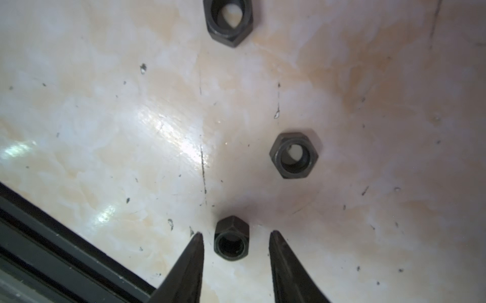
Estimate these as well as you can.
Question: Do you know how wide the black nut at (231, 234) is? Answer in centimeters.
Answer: 2.0 centimeters.

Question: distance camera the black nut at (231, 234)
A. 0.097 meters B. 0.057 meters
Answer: A

